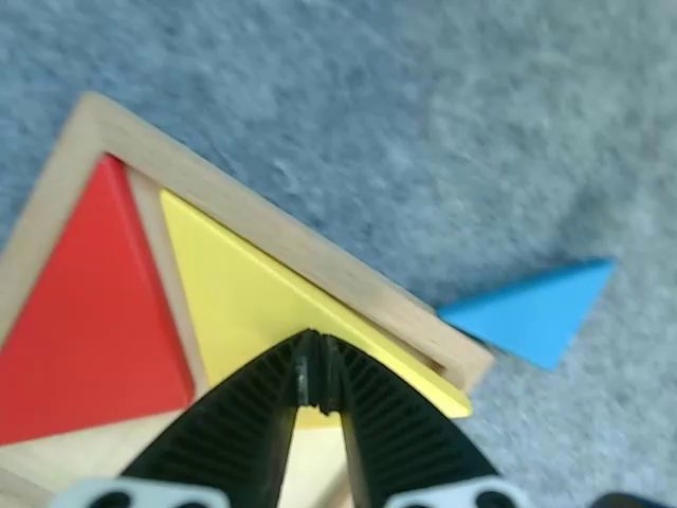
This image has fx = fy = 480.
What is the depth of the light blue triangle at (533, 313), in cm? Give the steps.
Real size ≈ 2.5 cm
Endpoints: (522, 280), (551, 368)
Apparent size = √((551 - 522)² + (368 - 280)²) = 93 px
Depth = focal length · real size / apparent size = 480 · 2.5 / 93 = 12.9 cm
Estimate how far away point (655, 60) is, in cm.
11.8
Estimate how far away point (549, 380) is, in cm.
14.0
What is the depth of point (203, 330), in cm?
12.3
